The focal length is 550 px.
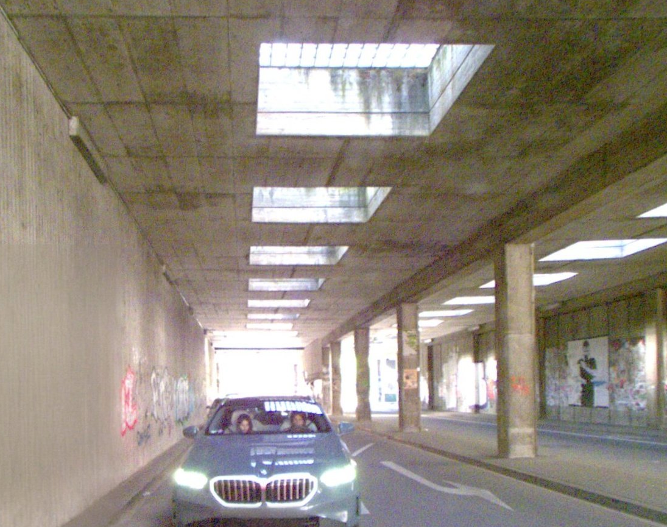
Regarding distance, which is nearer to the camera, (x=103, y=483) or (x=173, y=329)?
(x=103, y=483)

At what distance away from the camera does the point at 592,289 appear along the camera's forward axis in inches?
833

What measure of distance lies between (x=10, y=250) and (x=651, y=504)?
25.8ft

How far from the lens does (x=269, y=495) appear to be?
4548 mm

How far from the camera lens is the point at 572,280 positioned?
1914cm

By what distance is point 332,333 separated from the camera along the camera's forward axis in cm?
3167

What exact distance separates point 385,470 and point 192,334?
1343 centimetres

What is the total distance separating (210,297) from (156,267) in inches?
224

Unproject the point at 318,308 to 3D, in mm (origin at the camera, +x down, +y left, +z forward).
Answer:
(1825, 731, 22500)

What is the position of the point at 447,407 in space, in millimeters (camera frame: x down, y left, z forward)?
(9641, -7376, 37357)

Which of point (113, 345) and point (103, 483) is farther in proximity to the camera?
point (113, 345)

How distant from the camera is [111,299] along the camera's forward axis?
28.3ft

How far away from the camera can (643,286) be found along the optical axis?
20390 mm

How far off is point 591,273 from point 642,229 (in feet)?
16.9

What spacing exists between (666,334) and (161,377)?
52.1 feet

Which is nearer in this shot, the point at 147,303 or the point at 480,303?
the point at 147,303

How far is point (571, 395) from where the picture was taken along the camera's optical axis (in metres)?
23.9

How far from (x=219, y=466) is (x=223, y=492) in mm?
557

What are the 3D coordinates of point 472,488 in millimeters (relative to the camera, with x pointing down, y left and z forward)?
(3565, -2190, 8689)

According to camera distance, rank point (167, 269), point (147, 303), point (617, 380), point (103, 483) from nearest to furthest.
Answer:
point (103, 483) → point (147, 303) → point (167, 269) → point (617, 380)

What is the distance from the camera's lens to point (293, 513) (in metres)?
4.83

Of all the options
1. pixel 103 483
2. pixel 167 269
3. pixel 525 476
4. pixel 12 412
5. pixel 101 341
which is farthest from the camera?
pixel 167 269

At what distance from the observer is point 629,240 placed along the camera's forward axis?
46.8 ft
